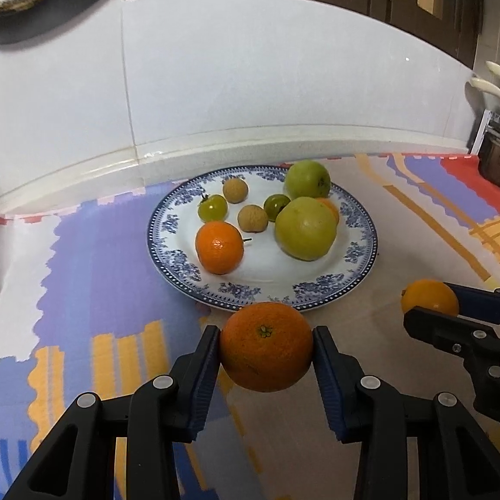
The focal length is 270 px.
**Tell me the width of the small brown round fruit @ (253, 219) in the real world.**
0.027 meters.

**What's the range from the camera to the blue-and-white plate?**
0.211 meters.

**What's the camera's distance to the small brown round fruit @ (253, 219)?**
0.237 meters.

